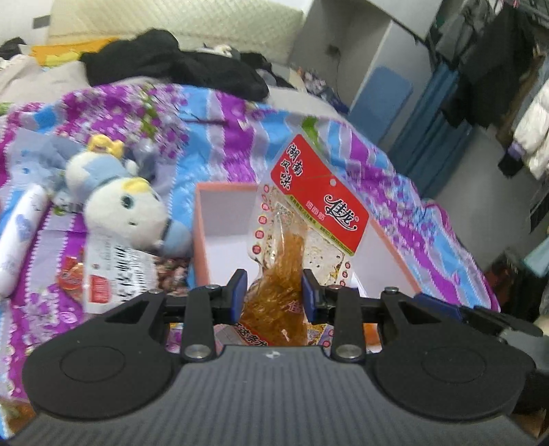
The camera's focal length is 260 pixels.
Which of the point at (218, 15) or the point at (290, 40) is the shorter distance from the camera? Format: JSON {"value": "point at (218, 15)"}
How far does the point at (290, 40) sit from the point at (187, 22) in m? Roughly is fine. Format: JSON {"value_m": 0.8}
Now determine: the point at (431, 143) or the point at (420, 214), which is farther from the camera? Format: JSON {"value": "point at (431, 143)"}
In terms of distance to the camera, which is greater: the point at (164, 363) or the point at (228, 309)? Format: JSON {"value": "point at (228, 309)"}
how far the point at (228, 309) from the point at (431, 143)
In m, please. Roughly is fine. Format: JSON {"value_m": 2.4}
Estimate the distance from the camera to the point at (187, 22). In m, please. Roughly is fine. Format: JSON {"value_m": 1.3}
